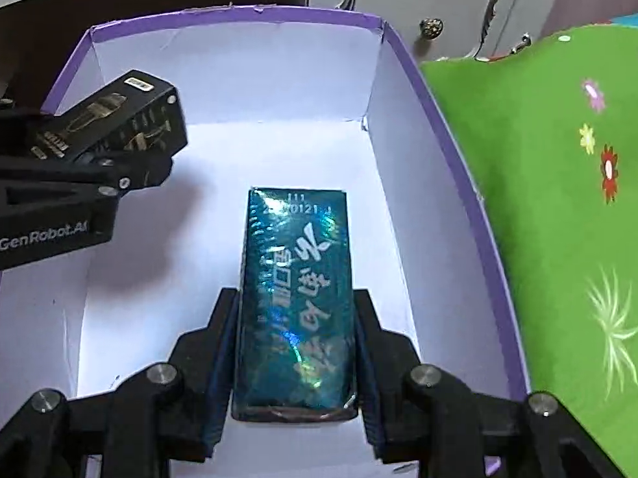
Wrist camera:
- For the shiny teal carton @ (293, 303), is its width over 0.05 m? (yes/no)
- No.
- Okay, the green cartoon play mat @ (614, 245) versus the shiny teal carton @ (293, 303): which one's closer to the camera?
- Looks like the shiny teal carton.
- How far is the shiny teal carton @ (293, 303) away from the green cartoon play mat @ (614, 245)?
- Approximately 7.9 in.
